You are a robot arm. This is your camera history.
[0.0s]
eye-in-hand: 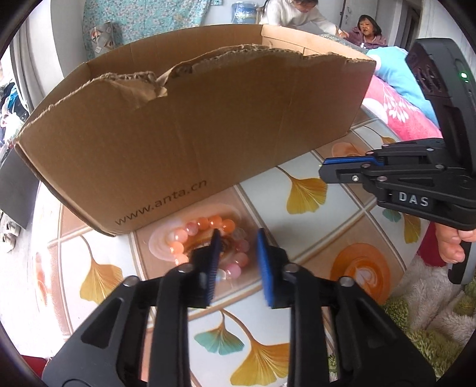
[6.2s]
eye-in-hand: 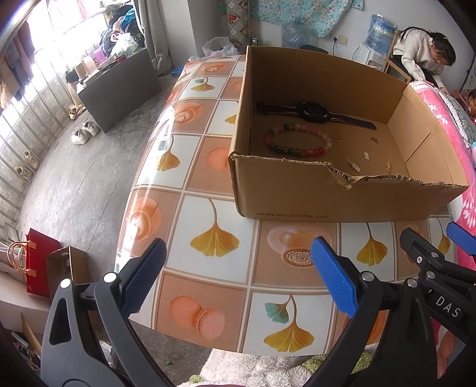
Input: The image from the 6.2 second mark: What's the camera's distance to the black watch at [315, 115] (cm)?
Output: Looks like 25.9 cm.
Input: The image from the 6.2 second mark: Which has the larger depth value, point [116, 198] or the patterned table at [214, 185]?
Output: Point [116, 198] is deeper.
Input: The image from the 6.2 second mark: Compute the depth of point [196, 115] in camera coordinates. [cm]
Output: Its depth is about 29.2 cm.
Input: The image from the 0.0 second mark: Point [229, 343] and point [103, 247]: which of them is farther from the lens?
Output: Point [103, 247] is deeper.
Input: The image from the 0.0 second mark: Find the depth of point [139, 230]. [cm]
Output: It's about 12.9 cm away.
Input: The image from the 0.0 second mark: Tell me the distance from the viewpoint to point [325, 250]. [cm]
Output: That's 12.4 cm.
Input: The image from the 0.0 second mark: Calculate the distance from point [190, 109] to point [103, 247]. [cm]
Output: I'd say 13.2 cm.
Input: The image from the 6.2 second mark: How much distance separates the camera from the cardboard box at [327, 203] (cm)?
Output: Close to 14.3 cm.
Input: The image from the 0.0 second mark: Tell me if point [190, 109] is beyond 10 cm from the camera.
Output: No
